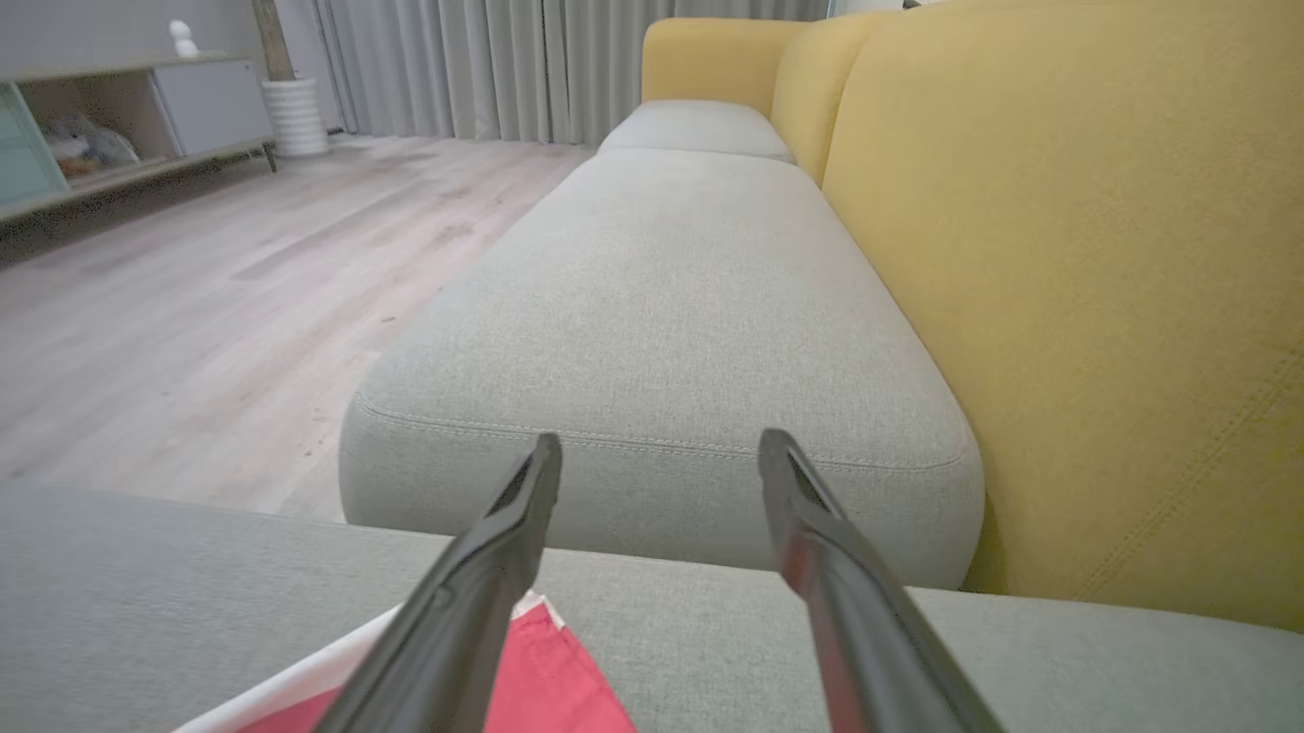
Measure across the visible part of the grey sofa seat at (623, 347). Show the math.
Real size ≈ 50.7 cm
Endpoints: (409, 325), (945, 382)
Size in pixels = sqrt((945 - 409)^2 + (382 - 325)^2) = 539 px
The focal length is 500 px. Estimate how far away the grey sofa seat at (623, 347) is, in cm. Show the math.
Depth = focal length * real size / size in pixels = 500 * 50.7 / 539 = 47.0 cm
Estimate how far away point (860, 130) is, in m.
0.959
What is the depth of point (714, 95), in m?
2.239
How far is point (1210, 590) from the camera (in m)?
0.319
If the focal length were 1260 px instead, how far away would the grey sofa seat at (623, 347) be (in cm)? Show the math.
Depth = focal length * real size / size in pixels = 1260 * 50.7 / 539 = 118.5 cm
